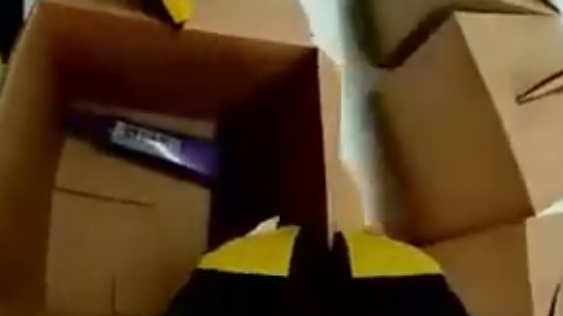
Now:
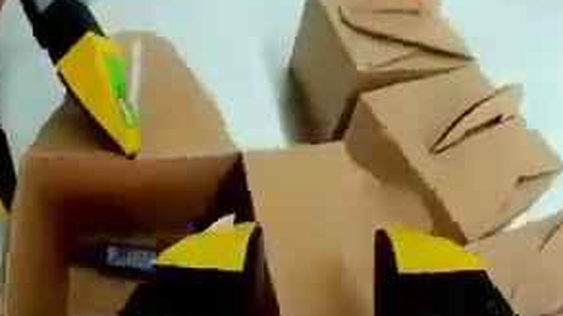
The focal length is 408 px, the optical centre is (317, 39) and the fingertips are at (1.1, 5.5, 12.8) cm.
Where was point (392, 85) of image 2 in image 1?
[484, 13]
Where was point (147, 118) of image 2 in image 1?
out of view
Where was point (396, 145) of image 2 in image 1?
[482, 81]
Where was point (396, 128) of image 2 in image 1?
[484, 61]
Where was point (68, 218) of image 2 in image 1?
[73, 80]
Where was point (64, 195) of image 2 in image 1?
[76, 53]
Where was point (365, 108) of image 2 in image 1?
[455, 30]
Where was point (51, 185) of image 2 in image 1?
[61, 39]
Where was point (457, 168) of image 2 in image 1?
[536, 126]
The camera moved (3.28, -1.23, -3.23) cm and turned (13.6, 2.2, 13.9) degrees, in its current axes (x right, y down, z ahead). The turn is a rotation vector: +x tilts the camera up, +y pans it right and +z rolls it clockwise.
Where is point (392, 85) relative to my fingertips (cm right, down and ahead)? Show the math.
Same point in image 1: (484, 13)
Lens distortion: too large to triangulate
Estimated depth: about 21.8 cm
Right of the camera = (x - centre x) * depth / focal length = (392 - 317) * 21.8 / 408 = 4.0 cm
Down from the camera = (y - centre y) * depth / focal length = (85 - 39) * 21.8 / 408 = 2.5 cm
Offset = (right, down, depth) - fingertips = (4.0, 2.5, 21.8) - (1.1, 5.5, 12.8) = (2.9, -3.0, 9.0) cm
If I closed now, would that point be between the fingertips? no
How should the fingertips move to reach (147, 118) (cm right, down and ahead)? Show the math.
Same point in image 1: out of view, so can't triangulate
Estimated depth: about 16.6 cm
Right of the camera: about -7.5 cm
Down from the camera: about 3.5 cm
Offset = (right, down, depth) - fingertips = (-7.5, 3.5, 16.6) - (1.1, 5.5, 12.8) = (-8.6, -2.0, 3.8) cm
If I closed now, would that point be between the fingertips? no
